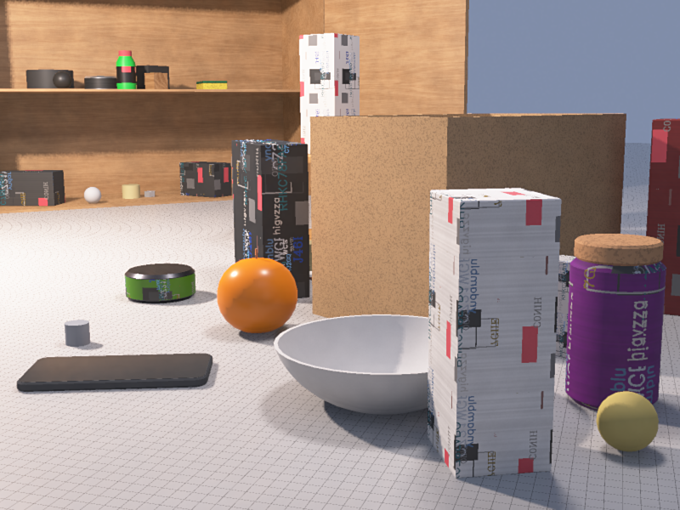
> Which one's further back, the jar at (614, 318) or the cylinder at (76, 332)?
The cylinder.
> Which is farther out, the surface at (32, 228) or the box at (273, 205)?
The surface at (32, 228).
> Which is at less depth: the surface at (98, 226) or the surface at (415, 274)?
The surface at (415, 274).
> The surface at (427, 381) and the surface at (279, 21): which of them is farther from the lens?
The surface at (279, 21).
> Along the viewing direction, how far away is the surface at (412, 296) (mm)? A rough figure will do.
841 mm.
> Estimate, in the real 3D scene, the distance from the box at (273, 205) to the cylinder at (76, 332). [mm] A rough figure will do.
284 mm.
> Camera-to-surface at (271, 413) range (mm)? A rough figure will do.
653 mm.
